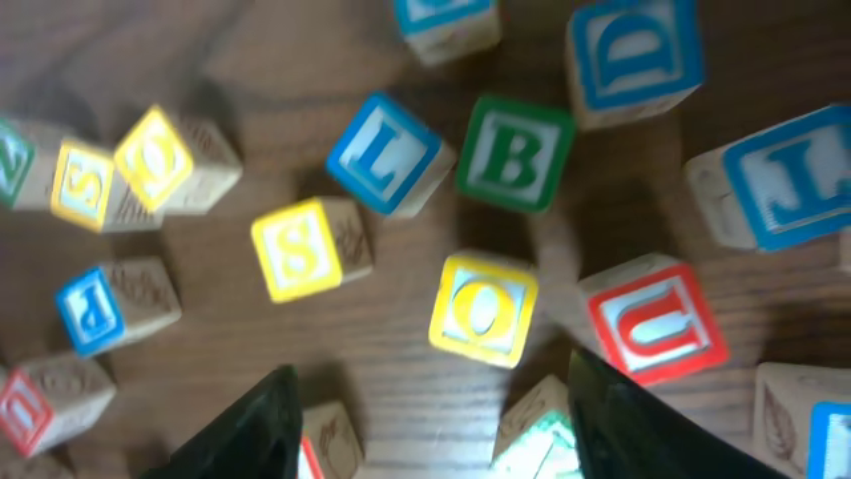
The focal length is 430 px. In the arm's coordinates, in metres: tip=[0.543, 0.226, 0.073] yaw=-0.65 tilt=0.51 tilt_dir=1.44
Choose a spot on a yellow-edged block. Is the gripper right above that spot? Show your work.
Yellow-edged block: pixel (488, 285)
Going straight down, the gripper lands at: (459, 347)
Error right in the picture ≈ 0.009 m
Error up in the picture ≈ 0.021 m
Picture right, in the arm's axes = (cos(yaw), sin(yaw)) = (cos(-0.65), sin(-0.65)) = (0.796, -0.605)
Picture up, in the arm's axes = (-sin(yaw), cos(yaw)) = (0.605, 0.796)
Move = error right * picture right + error up * picture up = 0.009 * (0.796, -0.605) + 0.021 * (0.605, 0.796) = (0.020, 0.011) m
Goal = tip + move = (0.543, 0.226) + (0.020, 0.011) = (0.563, 0.237) m
Length of the move = sqrt(0.020^2 + 0.011^2) = 0.023 m
Lined up (within 0.02 m)? 0.023 >= 0.02, so no
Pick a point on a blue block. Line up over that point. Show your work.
Blue block: pixel (93, 319)
Going straight down, the gripper lands at: (459, 347)
Error right in the picture ≈ -0.155 m
Error up in the picture ≈ 0.000 m
Picture right, in the arm's axes = (cos(yaw), sin(yaw)) = (cos(-0.65), sin(-0.65)) = (0.796, -0.605)
Picture up, in the arm's axes = (-sin(yaw), cos(yaw)) = (0.605, 0.796)
Move = error right * picture right + error up * picture up = -0.155 * (0.796, -0.605) + 0.000 * (0.605, 0.796) = (-0.123, 0.094) m
Goal = tip + move = (0.543, 0.226) + (-0.123, 0.094) = (0.420, 0.320) m
Length of the move = sqrt((-0.123)^2 + 0.094^2) = 0.155 m
Lined up already (within 0.02 m)? 0.155 >= 0.02, so no
